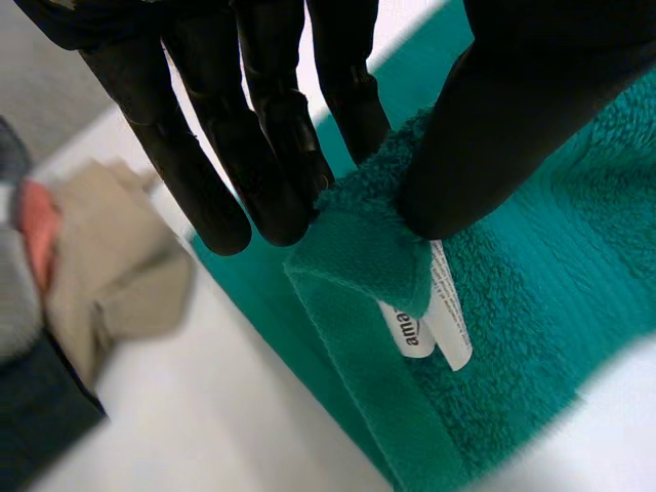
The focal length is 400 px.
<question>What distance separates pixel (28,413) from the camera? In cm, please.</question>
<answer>21.9 cm</answer>
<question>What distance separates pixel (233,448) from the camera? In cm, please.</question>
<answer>20.2 cm</answer>
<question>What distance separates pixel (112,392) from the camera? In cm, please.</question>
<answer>24.5 cm</answer>
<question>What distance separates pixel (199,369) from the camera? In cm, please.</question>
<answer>23.3 cm</answer>
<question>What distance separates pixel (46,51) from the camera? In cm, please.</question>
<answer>49.1 cm</answer>
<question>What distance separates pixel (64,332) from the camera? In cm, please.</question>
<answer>24.3 cm</answer>
